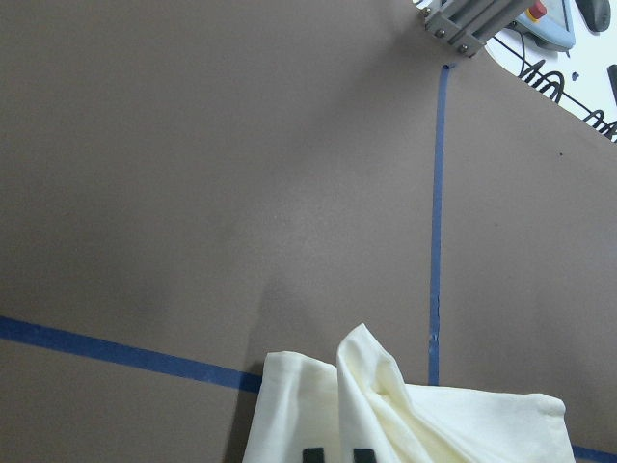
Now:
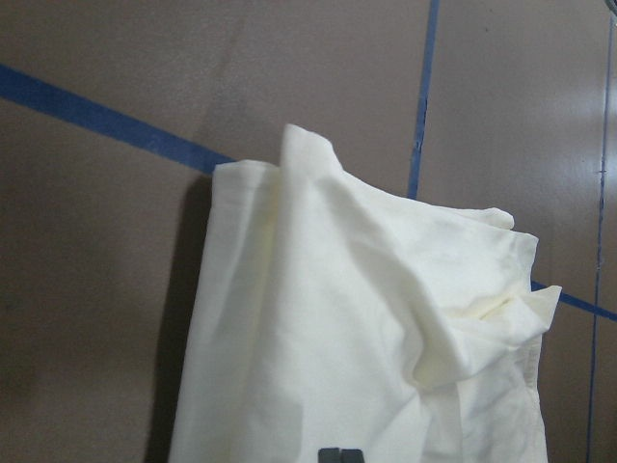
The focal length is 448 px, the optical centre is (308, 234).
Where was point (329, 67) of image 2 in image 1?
[343, 292]
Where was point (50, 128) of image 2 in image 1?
[144, 378]
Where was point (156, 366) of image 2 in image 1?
out of view
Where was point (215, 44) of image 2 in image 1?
[253, 298]
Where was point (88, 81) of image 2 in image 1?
[168, 342]
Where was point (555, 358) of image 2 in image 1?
out of view
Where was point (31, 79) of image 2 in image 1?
[135, 349]
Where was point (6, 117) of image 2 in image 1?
[119, 375]
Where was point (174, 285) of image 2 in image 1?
out of view
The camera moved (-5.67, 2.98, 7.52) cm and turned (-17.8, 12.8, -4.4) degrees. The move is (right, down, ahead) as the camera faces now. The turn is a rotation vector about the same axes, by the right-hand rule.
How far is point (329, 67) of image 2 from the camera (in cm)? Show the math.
Same point in image 1: (343, 292)
Lens distortion: small
Corrected for the turn = (343, 292) rotated by (17.8, -12.8, 4.4) degrees = (242, 150)
Shift in x = 242 - 329 = -87 px
Pixels from centre = 242 - 308 = -66 px
Depth = (focal length × move right - pixels from centre × move ahead) / shift = (448 × (-5.67) - (-66) × 7.52) / (-87) = (-2540.16 - (-496.32)) / (-87) = -2043.84 / (-87) = 23.5 cm
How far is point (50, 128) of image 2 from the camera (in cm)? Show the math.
Same point in image 1: (144, 378)
Lens distortion: small
Corrected for the turn = (144, 378) rotated by (17.8, -12.8, 4.4) degrees = (23, 224)
Shift in y = 224 - 128 = 96 px
Pixels from centre = 224 - 234 = -10 px
Depth = (focal length × move down - pixels from centre × move ahead) / shift = (448 × 2.98 - (-10) × 7.52) / 96 = (1335.04 - (-75.2)) / 96 = 1410.24 / 96 = 14.7 cm
